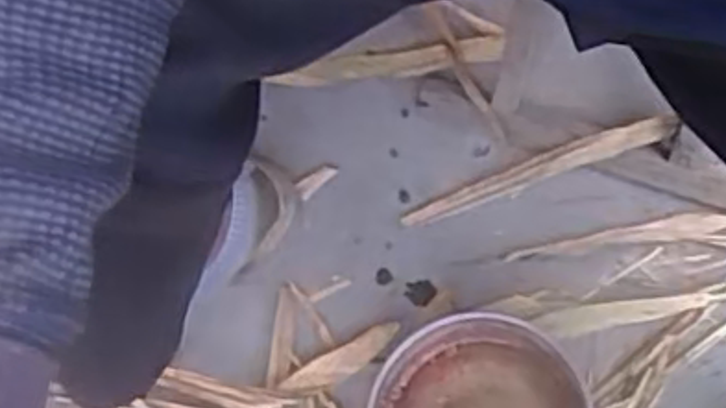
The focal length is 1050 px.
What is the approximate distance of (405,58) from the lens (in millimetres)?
928

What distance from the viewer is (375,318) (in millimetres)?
861

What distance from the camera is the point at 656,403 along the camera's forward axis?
80.6 cm

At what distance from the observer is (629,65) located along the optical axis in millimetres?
898

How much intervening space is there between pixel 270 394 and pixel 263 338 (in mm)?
56

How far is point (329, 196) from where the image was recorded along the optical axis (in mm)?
902

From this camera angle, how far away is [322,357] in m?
0.838

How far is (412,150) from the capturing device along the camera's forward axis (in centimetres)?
90.9

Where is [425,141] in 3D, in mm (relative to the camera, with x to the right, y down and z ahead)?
(55, -54, 906)

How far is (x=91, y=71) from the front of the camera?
0.361 metres

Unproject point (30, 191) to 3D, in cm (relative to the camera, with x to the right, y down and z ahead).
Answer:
(-9.9, -0.4, 33.4)

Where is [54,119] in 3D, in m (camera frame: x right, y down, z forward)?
(-0.096, -0.027, 0.350)

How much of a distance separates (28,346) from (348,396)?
1.679ft

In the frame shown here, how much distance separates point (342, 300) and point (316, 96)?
180 millimetres

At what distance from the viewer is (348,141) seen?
3.007 feet

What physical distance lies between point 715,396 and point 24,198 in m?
0.640

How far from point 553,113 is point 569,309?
17.6cm
